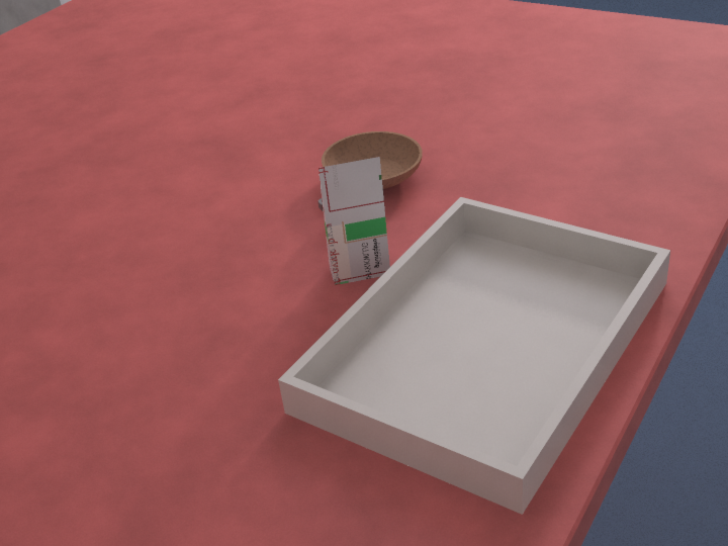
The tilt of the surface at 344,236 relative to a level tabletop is 90 degrees.
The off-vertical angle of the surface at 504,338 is 90 degrees.
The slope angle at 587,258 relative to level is 89 degrees.
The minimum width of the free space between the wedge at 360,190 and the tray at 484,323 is 1.8 cm.
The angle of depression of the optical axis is 36 degrees.
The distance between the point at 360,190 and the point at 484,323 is 12.6 cm.
